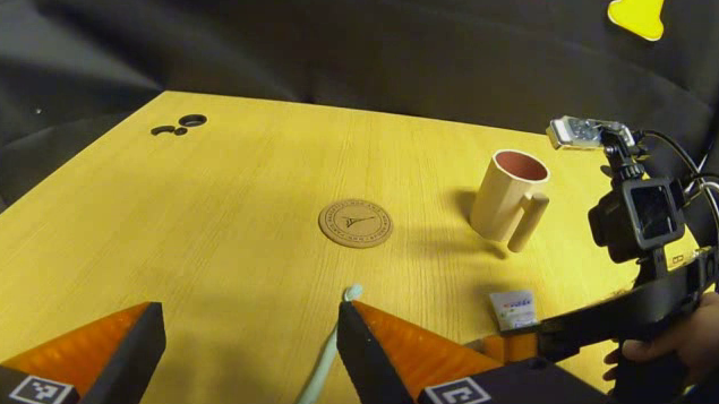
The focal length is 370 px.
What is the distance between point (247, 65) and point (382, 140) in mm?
295

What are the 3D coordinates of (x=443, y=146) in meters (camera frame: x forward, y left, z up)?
(0.623, -0.150, 0.104)

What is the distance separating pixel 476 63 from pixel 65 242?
71.3 centimetres

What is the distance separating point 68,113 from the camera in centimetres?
53.8

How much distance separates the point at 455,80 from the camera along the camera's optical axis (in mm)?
633

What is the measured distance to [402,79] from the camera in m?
0.63

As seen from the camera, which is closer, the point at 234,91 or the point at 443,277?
the point at 443,277

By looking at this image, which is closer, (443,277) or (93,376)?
(93,376)

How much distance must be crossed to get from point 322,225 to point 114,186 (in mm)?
288

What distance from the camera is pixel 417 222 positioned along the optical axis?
1.493ft

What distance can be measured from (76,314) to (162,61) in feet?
1.81

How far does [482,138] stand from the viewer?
0.67 m

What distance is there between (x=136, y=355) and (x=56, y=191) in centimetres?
43.2

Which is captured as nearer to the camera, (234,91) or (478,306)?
(478,306)

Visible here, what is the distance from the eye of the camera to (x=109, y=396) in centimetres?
7.3

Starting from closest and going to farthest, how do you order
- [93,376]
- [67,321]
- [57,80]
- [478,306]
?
[93,376]
[67,321]
[478,306]
[57,80]

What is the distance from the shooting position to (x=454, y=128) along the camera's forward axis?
0.69 meters

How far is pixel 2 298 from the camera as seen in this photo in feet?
0.73

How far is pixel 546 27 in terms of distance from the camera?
1.753ft

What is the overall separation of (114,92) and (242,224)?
18.78 inches

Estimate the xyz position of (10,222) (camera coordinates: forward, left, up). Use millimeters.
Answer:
(302, 429, -53)

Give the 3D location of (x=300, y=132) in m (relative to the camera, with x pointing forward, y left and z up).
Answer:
(0.605, 0.099, 0.134)

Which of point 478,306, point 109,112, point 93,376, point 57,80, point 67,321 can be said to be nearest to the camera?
point 93,376
